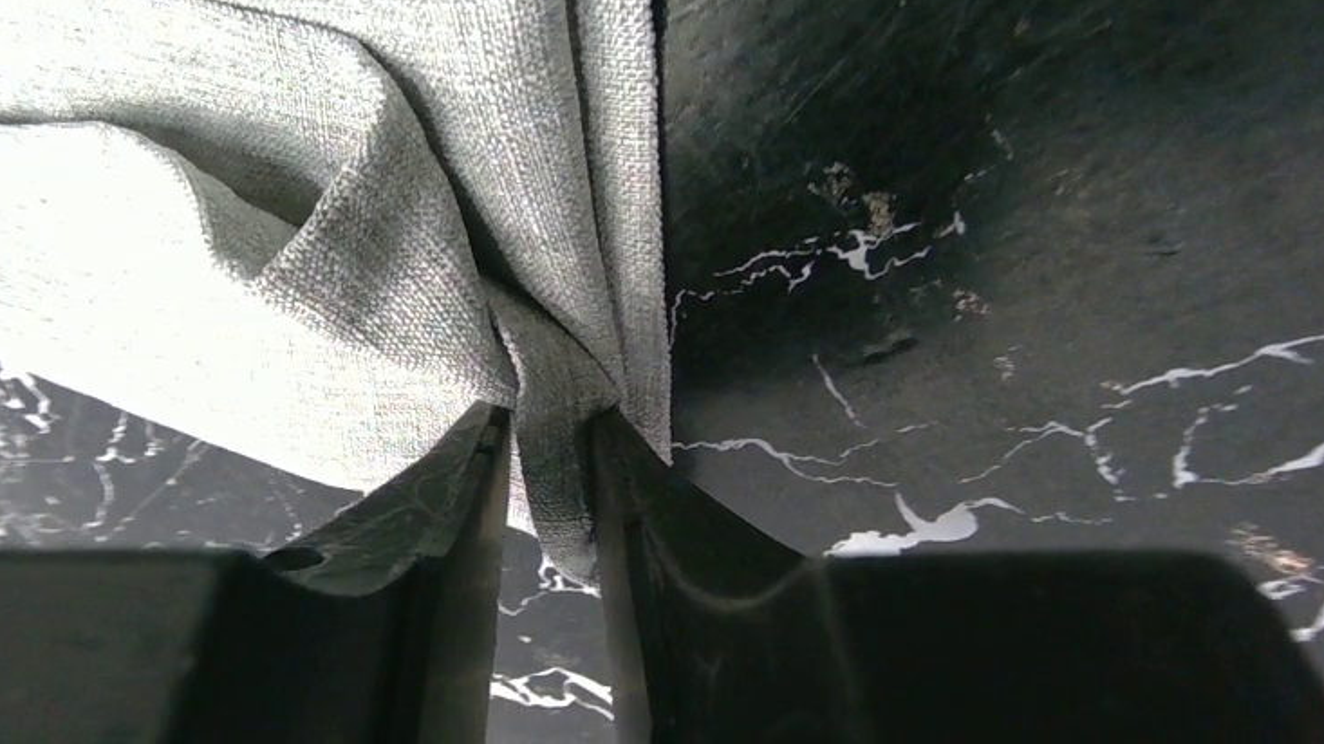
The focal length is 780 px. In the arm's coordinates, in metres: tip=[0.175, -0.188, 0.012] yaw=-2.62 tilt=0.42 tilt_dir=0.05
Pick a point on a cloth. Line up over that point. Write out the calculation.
Cloth: at (246, 103)
Spot straight below the gripper: (547, 410)
Offset right in the picture: about -0.058 m
Offset up in the picture: about 0.051 m
Picture right, in the arm's axes = (cos(yaw), sin(yaw)) = (cos(-2.62), sin(-2.62)) = (-0.867, -0.498)
Picture up, in the arm's axes = (-sin(yaw), cos(yaw)) = (0.498, -0.867)
Move = offset right * picture right + offset up * picture up = -0.058 * (-0.867, -0.498) + 0.051 * (0.498, -0.867) = (0.076, -0.015) m
New position = tip + move = (0.175, -0.188) + (0.076, -0.015) = (0.251, -0.203) m
Length of the move = sqrt(0.076^2 + (-0.015)^2) = 0.077 m
Lined up before the move (within 0.02 m)? 0.077 >= 0.02, so no
